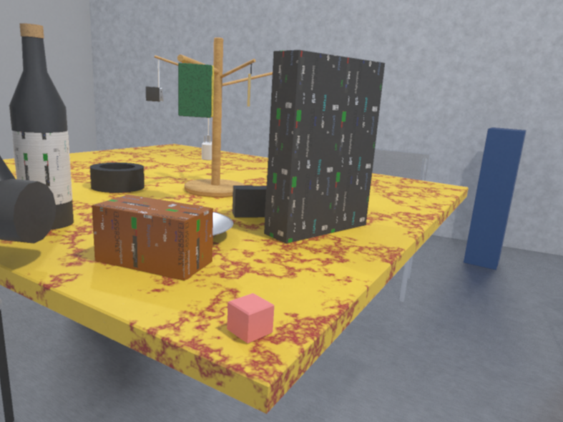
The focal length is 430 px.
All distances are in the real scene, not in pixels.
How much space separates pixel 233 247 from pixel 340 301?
0.699 feet

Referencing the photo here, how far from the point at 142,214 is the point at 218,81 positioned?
0.503 metres

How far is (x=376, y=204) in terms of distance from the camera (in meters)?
0.978

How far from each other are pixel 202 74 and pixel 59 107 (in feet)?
0.810

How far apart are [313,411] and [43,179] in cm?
137.5

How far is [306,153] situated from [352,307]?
259 mm

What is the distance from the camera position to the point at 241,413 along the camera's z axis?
1621 millimetres

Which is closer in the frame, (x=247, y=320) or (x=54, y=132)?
(x=247, y=320)

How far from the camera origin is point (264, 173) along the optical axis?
1.265 m

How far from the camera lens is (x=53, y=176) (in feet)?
2.174

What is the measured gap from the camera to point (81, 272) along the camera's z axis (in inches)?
21.11

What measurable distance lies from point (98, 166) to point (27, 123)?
0.332 m

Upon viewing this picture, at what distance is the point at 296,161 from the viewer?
655mm

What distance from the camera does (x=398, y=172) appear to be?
2.830 m

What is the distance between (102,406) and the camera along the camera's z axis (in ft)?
5.291

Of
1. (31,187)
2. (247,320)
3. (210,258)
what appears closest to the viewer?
(247,320)

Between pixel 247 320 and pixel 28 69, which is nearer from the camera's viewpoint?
pixel 247 320

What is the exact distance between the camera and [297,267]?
0.591 meters

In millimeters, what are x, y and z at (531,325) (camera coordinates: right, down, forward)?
(1393, 636, 2424)

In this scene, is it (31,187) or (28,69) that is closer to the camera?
(31,187)

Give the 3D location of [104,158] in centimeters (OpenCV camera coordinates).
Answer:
(-54.8, -16.3, 134.8)

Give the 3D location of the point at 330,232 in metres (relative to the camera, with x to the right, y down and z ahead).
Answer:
(0.085, 0.036, 0.747)

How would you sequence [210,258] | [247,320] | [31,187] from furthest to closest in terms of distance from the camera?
1. [210,258]
2. [31,187]
3. [247,320]
